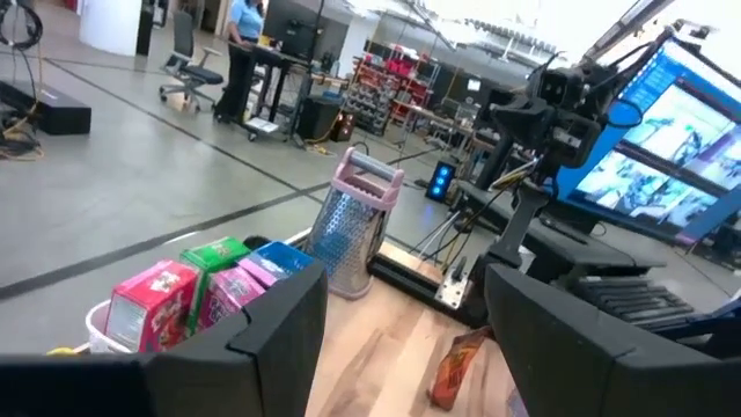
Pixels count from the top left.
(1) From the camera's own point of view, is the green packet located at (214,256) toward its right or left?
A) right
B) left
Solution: B)
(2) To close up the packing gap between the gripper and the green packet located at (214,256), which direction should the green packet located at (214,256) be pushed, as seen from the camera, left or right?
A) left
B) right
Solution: B)
